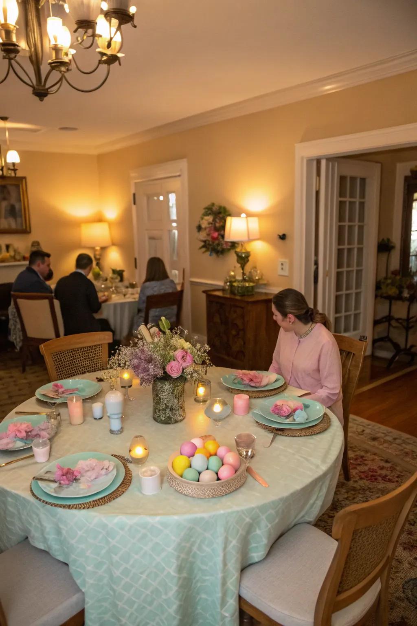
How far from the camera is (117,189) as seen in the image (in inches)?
267

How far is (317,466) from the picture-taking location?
61.3 inches

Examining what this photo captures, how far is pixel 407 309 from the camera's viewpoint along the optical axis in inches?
202

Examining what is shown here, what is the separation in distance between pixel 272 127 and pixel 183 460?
356 centimetres

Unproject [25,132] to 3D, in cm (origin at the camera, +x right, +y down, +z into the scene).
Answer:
(-219, -217, 571)

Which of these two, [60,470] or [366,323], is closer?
[60,470]

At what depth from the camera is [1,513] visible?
155 centimetres

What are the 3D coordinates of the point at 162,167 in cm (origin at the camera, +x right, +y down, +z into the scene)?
(-55, -173, 567)

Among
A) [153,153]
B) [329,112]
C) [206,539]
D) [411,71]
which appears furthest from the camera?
[153,153]

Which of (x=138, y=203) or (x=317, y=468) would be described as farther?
(x=138, y=203)

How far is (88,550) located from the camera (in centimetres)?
134

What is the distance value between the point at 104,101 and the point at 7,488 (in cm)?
363

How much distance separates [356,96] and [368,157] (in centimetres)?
143

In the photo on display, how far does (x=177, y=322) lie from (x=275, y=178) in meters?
1.68

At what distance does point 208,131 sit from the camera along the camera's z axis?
16.3 ft

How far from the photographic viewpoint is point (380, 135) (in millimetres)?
3416

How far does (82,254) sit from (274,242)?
1.82m

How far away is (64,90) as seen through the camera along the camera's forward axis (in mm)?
3779

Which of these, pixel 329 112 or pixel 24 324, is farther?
pixel 24 324

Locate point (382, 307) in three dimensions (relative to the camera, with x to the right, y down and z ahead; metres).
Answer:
(1.96, -0.06, 5.38)

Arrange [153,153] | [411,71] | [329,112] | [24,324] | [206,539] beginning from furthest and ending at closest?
[153,153]
[24,324]
[329,112]
[411,71]
[206,539]

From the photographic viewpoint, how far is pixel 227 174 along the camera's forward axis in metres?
4.80

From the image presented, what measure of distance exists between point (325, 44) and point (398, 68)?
0.67 m
